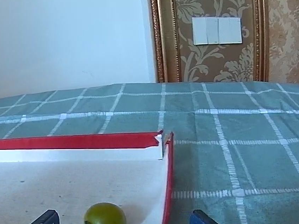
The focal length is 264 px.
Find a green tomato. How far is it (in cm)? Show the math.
Location: (104, 222)
Opposite edges: (83, 223), (125, 223)
Size in the image = 125 - 83 = 42 px
Actual size: about 3.5 cm
Depth = focal length * actual size / size in the image = 264 * 3.5 / 42 = 22.0 cm
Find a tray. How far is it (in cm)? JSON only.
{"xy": [63, 141], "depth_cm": 33.1}
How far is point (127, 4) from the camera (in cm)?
76.3
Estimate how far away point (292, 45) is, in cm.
83.4
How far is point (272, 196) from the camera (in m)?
0.240
